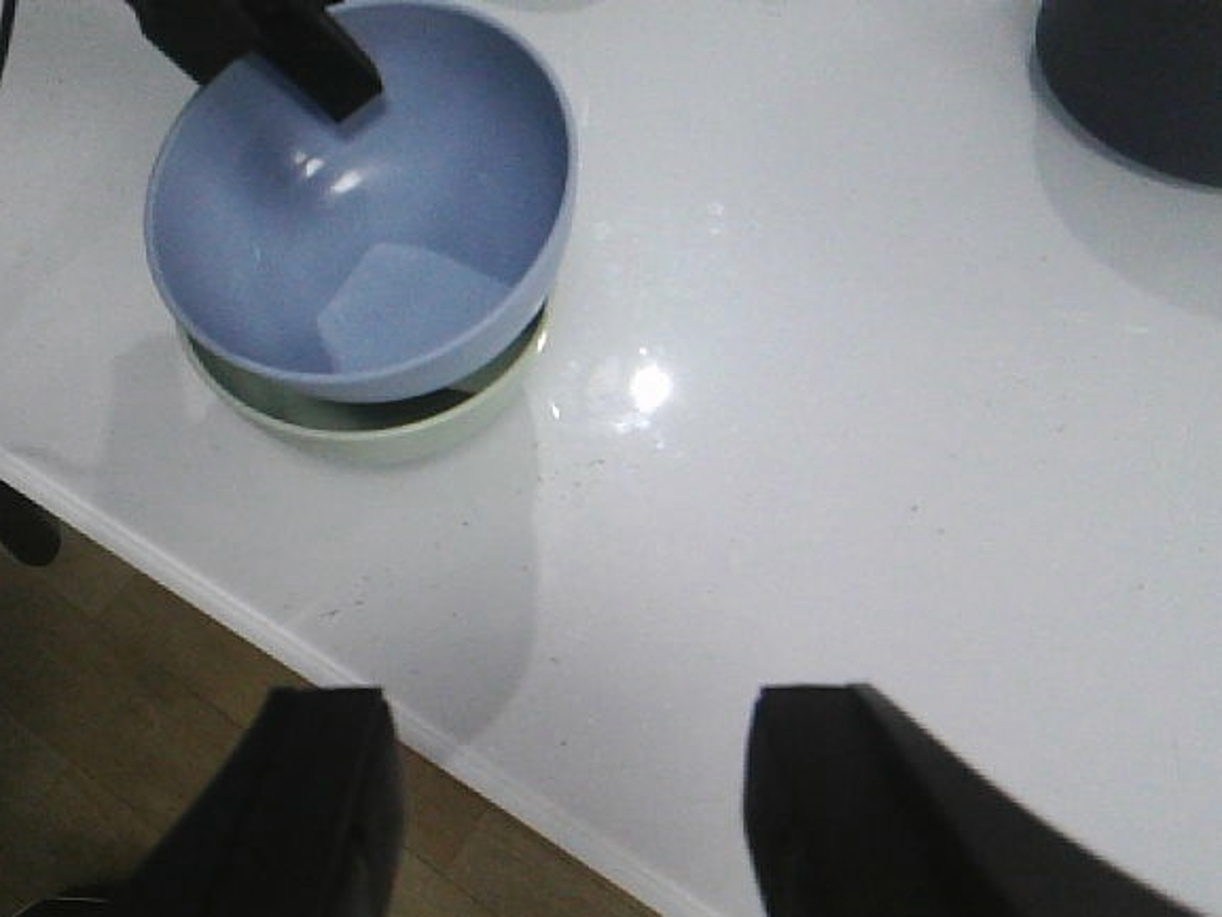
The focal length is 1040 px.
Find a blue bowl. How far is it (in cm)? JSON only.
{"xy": [358, 259], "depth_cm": 42.2}
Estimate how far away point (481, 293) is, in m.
0.414
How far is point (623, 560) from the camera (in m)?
0.384
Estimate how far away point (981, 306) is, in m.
0.436
